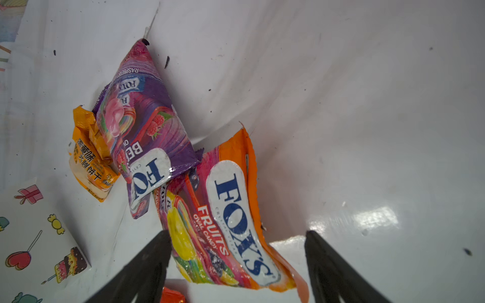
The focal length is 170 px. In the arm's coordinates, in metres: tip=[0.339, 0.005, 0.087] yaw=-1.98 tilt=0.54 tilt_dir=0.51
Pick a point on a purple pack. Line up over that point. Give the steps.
Purple pack: pixel (140, 126)
Spot straight below the gripper: (250, 214)
Offset right in the image ~ -0.117 m
Offset up in the image ~ 0.055 m
Image right, in the arm's axes = (cos(yaw), sin(yaw)) = (cos(-1.98), sin(-1.98)) = (-0.398, -0.917)
Image up, in the arm's axes = (-sin(yaw), cos(yaw)) = (0.917, -0.398)
Move = offset right * image right + offset up * image up = -0.117 * (-0.398, -0.917) + 0.055 * (0.917, -0.398) = (0.097, 0.085) m
New position = tip + move = (0.339, 0.005) + (0.097, 0.085) = (0.436, 0.090) m
Distance to move = sqrt(0.097**2 + 0.085**2) = 0.129 m
Lined up to begin with (within 0.02 m)? 0.129 >= 0.02, so no
